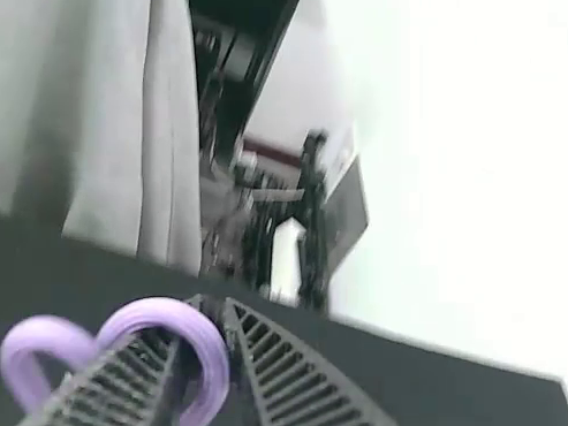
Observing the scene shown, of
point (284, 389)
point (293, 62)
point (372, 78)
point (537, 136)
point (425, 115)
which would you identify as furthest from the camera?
point (293, 62)

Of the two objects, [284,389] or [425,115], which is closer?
[284,389]

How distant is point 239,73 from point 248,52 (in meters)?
0.09

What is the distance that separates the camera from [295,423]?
0.294 feet

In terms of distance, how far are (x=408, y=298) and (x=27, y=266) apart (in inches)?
28.56

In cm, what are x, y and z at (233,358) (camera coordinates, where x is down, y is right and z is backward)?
(3.3, -1.1, -11.7)

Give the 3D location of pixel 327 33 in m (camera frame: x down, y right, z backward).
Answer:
(-0.581, 0.140, -1.723)

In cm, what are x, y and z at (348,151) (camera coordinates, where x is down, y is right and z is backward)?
(-17.5, 18.3, -150.7)

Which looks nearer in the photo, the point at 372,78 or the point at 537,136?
the point at 537,136

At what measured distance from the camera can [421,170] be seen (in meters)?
1.10

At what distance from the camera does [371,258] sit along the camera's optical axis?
1.20 m

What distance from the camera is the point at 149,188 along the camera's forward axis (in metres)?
0.74

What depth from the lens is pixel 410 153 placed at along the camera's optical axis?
1.17 metres

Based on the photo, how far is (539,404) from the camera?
1.825ft

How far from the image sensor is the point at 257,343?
0.11 meters

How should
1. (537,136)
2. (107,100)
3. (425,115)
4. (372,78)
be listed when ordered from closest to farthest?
1. (107,100)
2. (537,136)
3. (425,115)
4. (372,78)

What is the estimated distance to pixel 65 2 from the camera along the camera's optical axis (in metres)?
0.55

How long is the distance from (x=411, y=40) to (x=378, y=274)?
0.59 meters

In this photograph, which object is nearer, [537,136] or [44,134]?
[44,134]

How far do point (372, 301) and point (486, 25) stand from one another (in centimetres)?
58.4

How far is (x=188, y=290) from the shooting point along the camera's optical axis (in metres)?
0.49

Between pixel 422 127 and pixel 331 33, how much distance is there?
2.320ft

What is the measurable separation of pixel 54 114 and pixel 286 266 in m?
0.91
